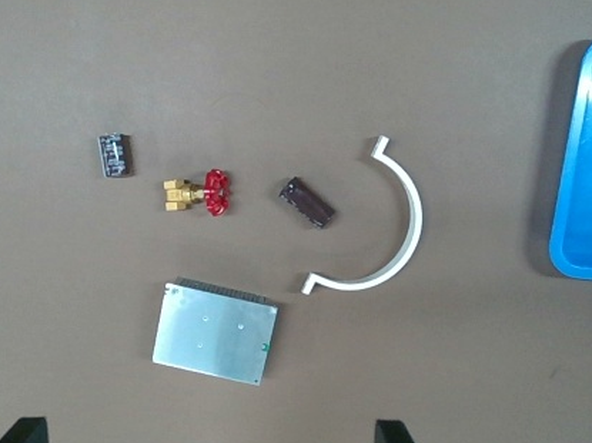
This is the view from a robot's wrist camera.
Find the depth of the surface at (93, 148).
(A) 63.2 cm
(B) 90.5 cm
A
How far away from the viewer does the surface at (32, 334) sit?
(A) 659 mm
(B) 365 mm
A
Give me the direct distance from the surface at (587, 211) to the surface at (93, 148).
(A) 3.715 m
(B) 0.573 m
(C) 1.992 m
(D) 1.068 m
B
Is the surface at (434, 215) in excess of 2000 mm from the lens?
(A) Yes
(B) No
B
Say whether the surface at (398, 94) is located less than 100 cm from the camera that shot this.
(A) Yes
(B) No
A
